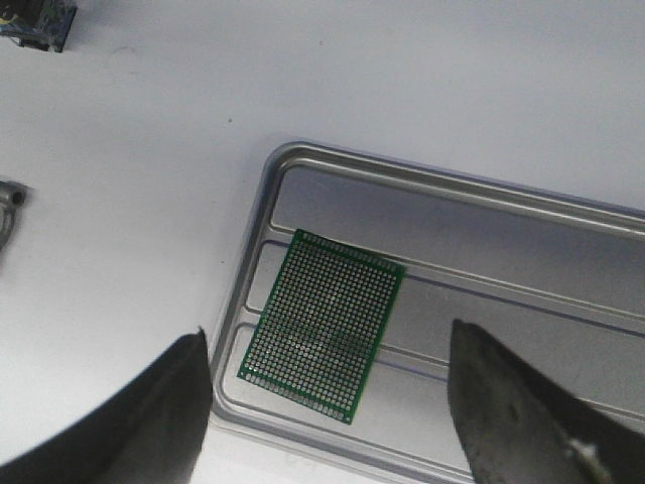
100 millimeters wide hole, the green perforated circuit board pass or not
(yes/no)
yes

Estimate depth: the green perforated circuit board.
In this image, the depth of the green perforated circuit board is roughly 247 millimeters.

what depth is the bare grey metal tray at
The bare grey metal tray sits 246 millimeters from the camera.

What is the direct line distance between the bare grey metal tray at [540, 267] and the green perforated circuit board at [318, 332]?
Between the bare grey metal tray at [540, 267] and the green perforated circuit board at [318, 332], the distance is 114 millimeters.

